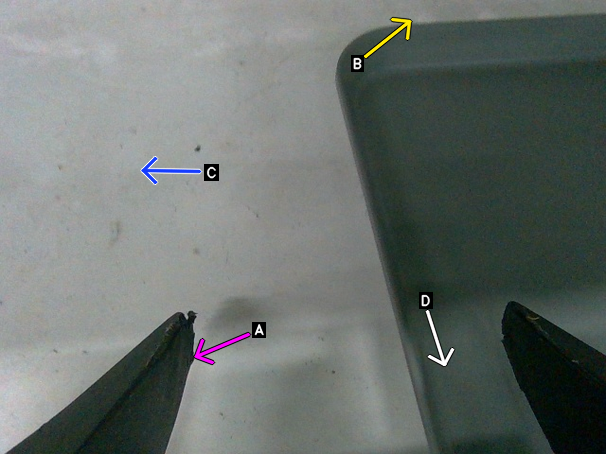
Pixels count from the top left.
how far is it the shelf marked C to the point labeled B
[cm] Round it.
Roughly 15cm
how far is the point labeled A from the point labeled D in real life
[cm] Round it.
Roughly 7cm
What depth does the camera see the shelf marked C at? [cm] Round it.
Roughly 14cm
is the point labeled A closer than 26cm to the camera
Yes
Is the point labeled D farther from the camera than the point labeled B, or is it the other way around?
The point labeled B
